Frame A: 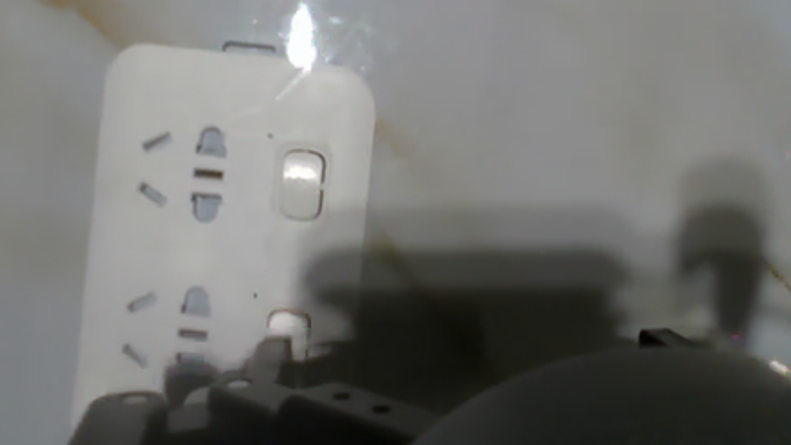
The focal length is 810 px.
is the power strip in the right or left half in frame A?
Left.
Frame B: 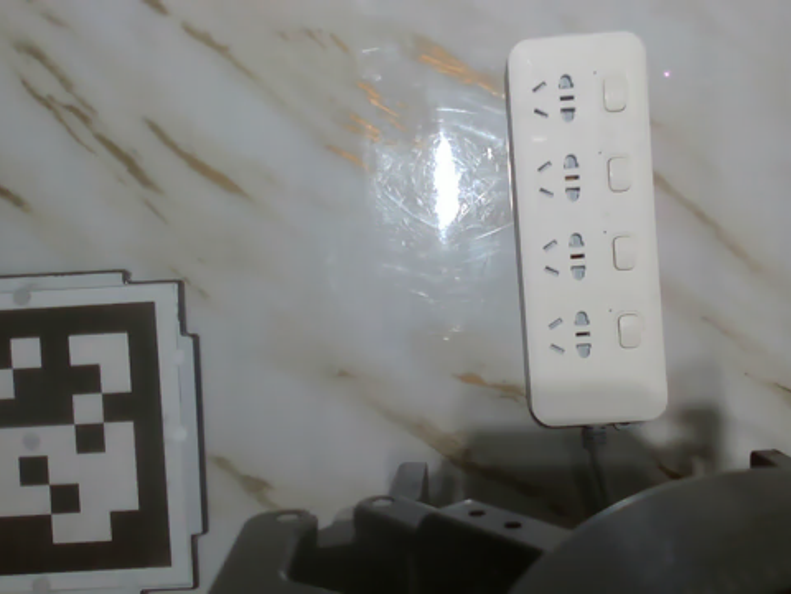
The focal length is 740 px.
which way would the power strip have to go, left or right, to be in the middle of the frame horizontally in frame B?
Left.
